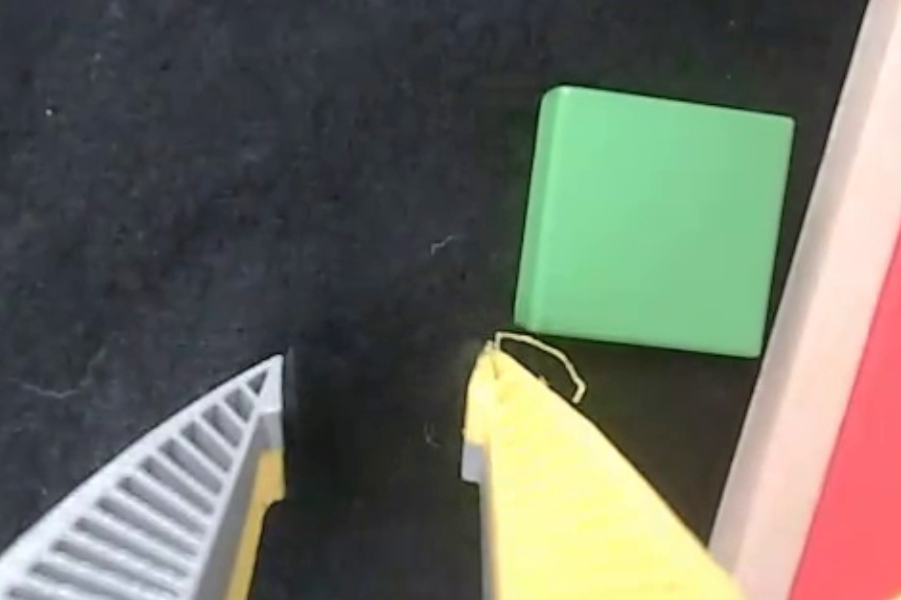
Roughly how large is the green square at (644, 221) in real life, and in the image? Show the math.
True span: about 3.5 cm
Opposite edges: (529, 206), (774, 239)
Span in the image = sqrt((774 - 529)^2 + (239 - 206)^2) = 247 px
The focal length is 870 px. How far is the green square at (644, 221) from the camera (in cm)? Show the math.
Distance from the camera = focal length * true span / span in the image = 870 * 3.5 / 247 = 12.3 cm
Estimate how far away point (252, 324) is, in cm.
12.8
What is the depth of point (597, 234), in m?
0.122
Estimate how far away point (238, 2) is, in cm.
12.6
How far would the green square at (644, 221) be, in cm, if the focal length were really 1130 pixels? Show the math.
Distance from the camera = focal length * true span / span in the image = 1130 * 3.5 / 247 = 16.0 cm
